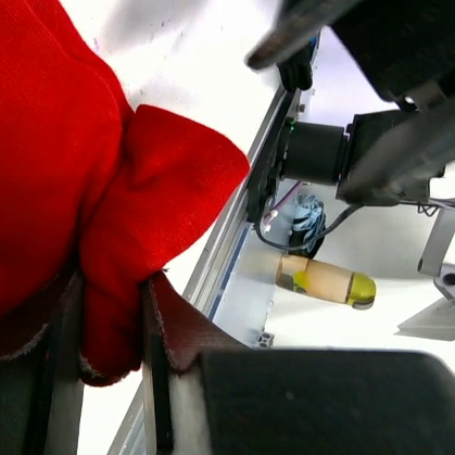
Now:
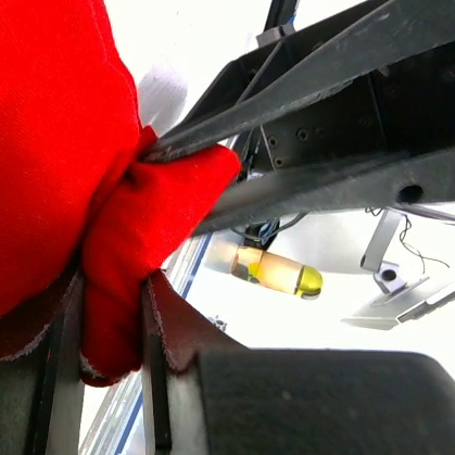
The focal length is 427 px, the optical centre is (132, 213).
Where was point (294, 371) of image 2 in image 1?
on the gripper
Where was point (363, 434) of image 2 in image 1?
on the gripper
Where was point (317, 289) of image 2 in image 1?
[370, 297]
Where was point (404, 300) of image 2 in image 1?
out of view
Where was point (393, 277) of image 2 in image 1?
out of view
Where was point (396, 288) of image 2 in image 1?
out of view
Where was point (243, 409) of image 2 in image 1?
on the gripper
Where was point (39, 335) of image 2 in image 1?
on the gripper
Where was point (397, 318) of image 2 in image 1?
out of view
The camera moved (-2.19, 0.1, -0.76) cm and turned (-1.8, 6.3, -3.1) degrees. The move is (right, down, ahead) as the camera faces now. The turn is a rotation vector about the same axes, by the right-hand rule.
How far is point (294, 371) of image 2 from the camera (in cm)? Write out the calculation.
Same point in image 1: it moves with the camera, so can't triangulate
Estimated depth ≈ 3.2 cm
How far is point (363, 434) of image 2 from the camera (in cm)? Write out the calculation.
Same point in image 1: it moves with the camera, so can't triangulate
Estimated depth ≈ 3.0 cm
